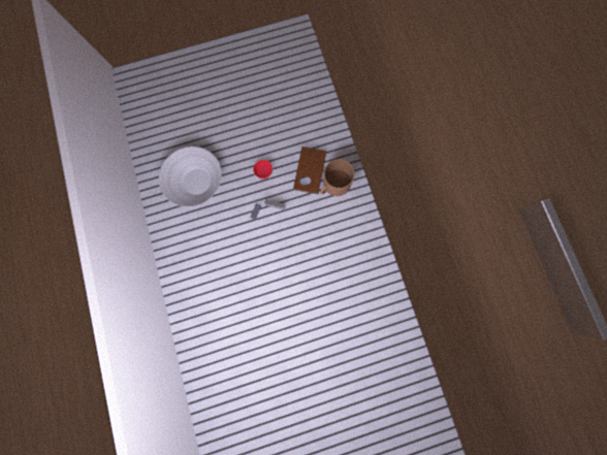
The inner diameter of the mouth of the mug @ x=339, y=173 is 0.09 m.
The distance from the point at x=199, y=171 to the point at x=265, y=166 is 0.23 m.
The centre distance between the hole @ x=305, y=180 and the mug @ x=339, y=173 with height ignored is 0.11 m.
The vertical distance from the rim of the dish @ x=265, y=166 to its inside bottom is 0.02 m.
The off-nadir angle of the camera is 9 deg.
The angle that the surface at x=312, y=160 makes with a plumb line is 89 deg.
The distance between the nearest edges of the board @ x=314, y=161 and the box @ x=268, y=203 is 0.06 m.
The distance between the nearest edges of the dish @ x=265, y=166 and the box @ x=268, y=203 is 0.07 m.
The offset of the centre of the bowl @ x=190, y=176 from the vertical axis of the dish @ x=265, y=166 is 0.23 m.
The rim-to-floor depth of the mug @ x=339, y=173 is 0.09 m.
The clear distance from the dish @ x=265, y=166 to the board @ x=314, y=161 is 0.08 m.
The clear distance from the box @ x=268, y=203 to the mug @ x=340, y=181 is 0.12 m.
